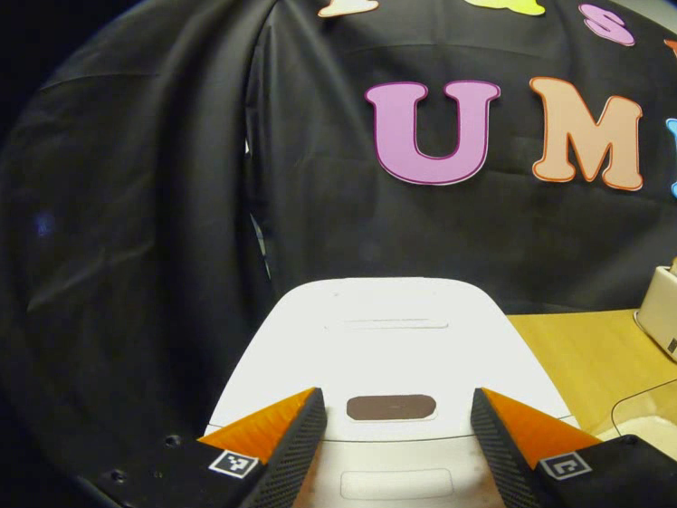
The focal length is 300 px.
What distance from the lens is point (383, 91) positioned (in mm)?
593

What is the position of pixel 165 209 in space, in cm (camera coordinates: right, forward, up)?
(-35.0, 49.6, 10.3)

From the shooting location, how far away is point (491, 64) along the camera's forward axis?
47.2 centimetres

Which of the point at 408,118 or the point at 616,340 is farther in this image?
the point at 408,118

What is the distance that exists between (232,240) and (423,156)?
19.32 inches

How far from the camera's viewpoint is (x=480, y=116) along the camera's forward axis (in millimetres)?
532

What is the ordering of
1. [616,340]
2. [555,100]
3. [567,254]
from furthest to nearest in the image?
[567,254] > [555,100] > [616,340]

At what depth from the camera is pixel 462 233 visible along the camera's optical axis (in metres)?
0.64

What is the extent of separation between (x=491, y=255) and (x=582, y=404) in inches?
17.76

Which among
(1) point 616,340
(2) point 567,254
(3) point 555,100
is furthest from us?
(2) point 567,254

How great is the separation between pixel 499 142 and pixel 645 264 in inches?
23.05

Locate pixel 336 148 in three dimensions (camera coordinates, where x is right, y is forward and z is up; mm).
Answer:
(-15, 659, 289)

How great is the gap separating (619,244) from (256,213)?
3.157 feet

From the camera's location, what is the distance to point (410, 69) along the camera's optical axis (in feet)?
1.82

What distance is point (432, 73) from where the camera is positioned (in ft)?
1.77

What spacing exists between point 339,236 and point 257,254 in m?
0.23

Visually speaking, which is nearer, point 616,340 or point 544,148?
point 616,340

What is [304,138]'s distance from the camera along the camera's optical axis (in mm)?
655

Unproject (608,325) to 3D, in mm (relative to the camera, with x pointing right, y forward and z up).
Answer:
(590, 413, -176)

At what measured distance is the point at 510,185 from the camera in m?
0.56

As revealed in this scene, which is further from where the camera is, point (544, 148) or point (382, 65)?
point (382, 65)

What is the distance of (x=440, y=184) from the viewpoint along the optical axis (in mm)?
622

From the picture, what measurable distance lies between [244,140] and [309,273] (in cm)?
42.2
